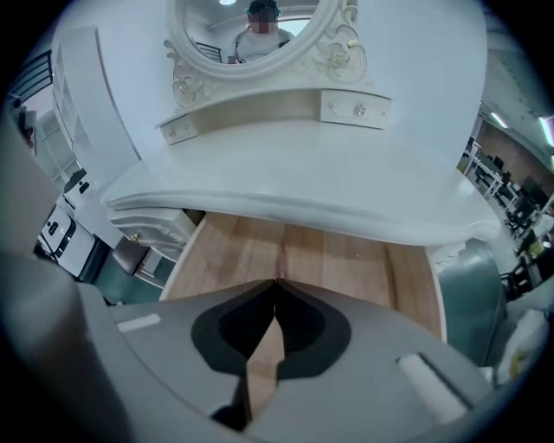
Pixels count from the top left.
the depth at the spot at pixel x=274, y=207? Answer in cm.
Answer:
About 12.4cm.
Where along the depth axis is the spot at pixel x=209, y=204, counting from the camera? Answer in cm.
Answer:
About 13.6cm.
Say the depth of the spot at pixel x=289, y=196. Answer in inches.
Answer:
About 5.0in.
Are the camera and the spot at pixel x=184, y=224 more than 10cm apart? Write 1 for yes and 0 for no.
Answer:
1
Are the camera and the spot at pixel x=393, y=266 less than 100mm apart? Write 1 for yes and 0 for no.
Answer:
0
